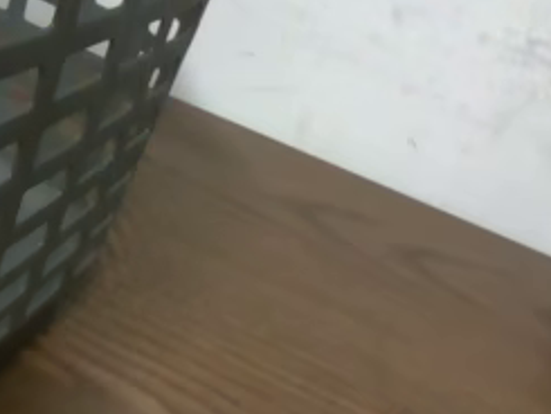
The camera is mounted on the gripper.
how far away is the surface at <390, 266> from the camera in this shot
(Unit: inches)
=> Approximately 20.3 inches
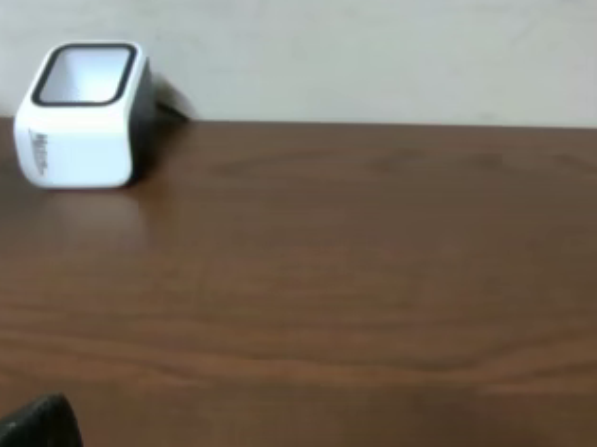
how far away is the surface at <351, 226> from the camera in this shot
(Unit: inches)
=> Approximately 17.6 inches
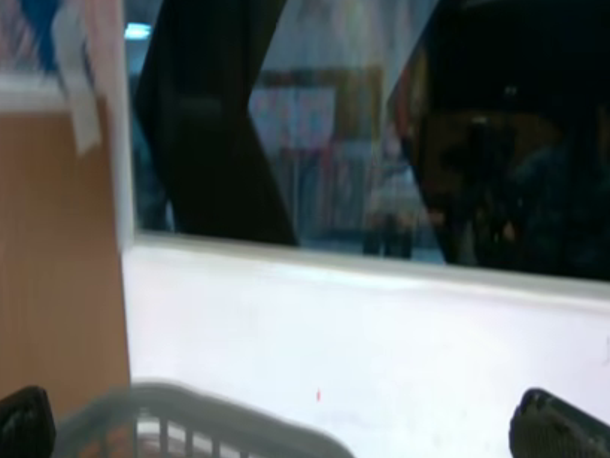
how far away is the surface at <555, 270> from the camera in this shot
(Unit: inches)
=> Approximately 24.7 inches
